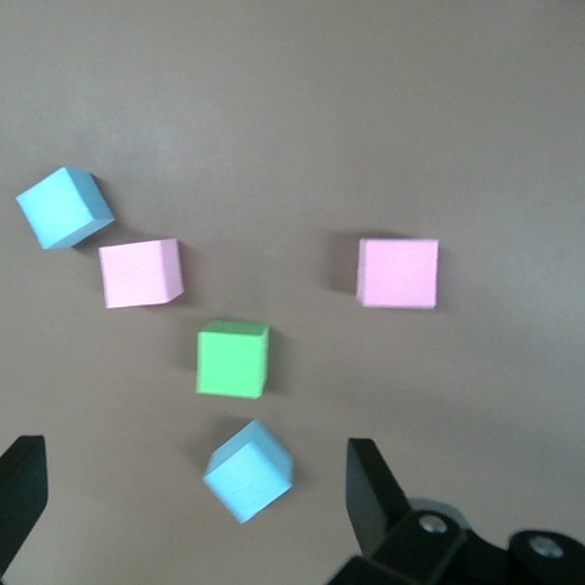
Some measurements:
### If the pink block at (142, 276) is the target, is a leftward correction in the camera view the wrong move?
No

### When the pink block at (142, 276) is dragged toward the photo's centre, which side of it trails, right or left?
Left

